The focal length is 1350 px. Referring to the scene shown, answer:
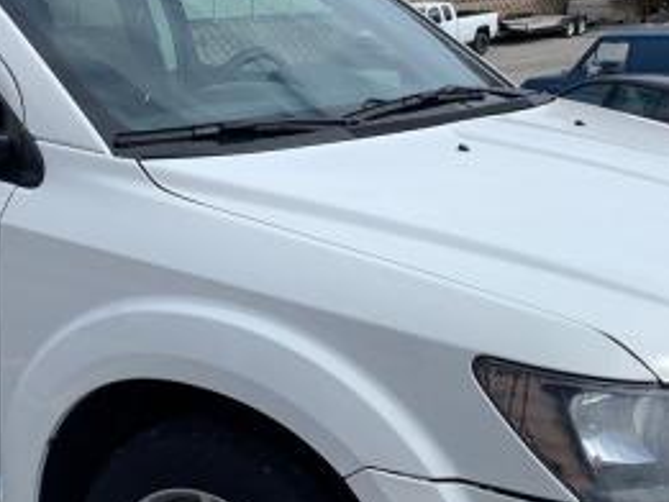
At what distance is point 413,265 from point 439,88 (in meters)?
1.28

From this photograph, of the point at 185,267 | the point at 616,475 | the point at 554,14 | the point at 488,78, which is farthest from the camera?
the point at 554,14

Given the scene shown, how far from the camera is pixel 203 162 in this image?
2.65 meters

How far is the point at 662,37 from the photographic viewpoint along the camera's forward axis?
59.6 feet

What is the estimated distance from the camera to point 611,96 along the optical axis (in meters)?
14.6

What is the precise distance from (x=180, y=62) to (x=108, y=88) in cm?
27

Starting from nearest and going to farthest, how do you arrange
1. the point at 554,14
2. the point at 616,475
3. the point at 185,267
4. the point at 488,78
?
the point at 616,475
the point at 185,267
the point at 488,78
the point at 554,14

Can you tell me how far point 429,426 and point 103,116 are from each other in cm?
103

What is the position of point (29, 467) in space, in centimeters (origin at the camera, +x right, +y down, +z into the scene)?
(-62, 44, 271)

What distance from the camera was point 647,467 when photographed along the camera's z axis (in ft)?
6.73

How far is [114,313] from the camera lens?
2512mm

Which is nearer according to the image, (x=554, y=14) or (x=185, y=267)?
(x=185, y=267)

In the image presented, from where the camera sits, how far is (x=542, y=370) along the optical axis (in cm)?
207

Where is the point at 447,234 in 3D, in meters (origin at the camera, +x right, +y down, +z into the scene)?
(0.19, -0.03, 2.35)

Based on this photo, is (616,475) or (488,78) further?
(488,78)

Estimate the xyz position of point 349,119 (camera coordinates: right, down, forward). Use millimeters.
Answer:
(33, -295, 3041)

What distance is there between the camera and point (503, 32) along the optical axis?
46.0 m

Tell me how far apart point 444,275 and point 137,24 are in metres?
1.22

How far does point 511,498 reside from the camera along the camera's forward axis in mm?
2070

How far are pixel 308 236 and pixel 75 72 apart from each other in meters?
0.76

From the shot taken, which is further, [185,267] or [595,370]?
[185,267]

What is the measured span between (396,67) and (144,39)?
71cm

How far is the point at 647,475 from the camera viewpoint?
2050mm
